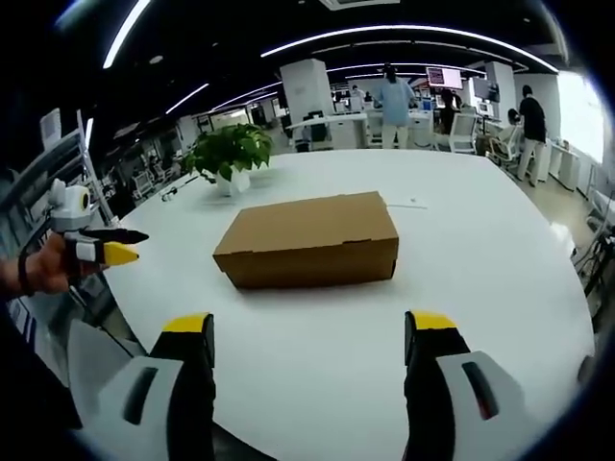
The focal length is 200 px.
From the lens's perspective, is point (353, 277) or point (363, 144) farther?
point (363, 144)

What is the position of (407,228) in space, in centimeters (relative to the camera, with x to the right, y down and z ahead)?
(22.0, 0.1, 41.1)

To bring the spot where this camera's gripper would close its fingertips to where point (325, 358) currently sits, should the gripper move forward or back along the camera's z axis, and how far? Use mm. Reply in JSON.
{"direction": "forward", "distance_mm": 99}

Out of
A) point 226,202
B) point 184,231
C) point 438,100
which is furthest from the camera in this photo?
point 438,100

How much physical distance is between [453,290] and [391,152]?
813 millimetres

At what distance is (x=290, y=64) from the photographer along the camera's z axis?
390.5 centimetres

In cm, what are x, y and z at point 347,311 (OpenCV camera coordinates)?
(5.9, 12.6, 28.3)

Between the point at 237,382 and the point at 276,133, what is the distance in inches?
215.08

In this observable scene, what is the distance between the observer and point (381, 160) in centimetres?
80.2

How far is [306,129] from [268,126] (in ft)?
4.960

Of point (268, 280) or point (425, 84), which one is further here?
point (425, 84)

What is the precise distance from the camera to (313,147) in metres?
4.299

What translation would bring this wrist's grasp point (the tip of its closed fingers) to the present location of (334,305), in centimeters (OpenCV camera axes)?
(3.0, 6.6, 16.9)

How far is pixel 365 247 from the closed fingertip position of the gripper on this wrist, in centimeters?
16.3

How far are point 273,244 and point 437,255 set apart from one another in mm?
300

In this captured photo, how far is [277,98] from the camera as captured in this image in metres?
4.839

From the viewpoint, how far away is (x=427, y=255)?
333 mm

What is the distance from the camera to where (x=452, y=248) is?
32.9 centimetres

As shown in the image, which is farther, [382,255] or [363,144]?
[363,144]

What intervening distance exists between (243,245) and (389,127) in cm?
261.3

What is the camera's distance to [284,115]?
508.4cm

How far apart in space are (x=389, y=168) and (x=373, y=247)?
55.9 cm

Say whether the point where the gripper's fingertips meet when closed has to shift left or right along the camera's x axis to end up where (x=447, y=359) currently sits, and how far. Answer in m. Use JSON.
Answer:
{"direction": "right", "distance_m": 0.043}

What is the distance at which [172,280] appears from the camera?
0.413 meters

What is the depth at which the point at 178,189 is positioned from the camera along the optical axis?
120.5 cm

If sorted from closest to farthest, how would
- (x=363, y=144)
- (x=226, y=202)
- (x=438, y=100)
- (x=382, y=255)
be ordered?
1. (x=382, y=255)
2. (x=226, y=202)
3. (x=438, y=100)
4. (x=363, y=144)

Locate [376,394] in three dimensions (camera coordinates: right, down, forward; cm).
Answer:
(8.0, 19.7, 16.9)
